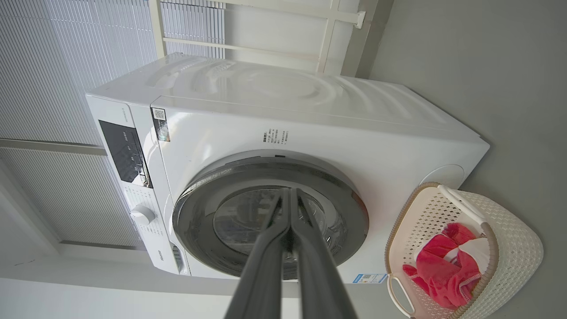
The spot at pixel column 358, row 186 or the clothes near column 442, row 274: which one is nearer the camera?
The clothes near column 442, row 274.
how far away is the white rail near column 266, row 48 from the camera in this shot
50.3 inches.
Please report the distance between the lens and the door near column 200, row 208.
19.6 inches.
